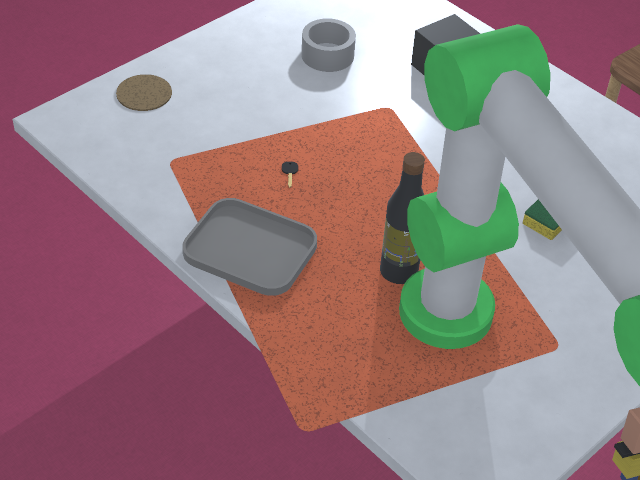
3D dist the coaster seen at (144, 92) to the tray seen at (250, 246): 0.42 metres
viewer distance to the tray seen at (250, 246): 1.84 metres
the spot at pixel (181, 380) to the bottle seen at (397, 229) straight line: 0.96 metres
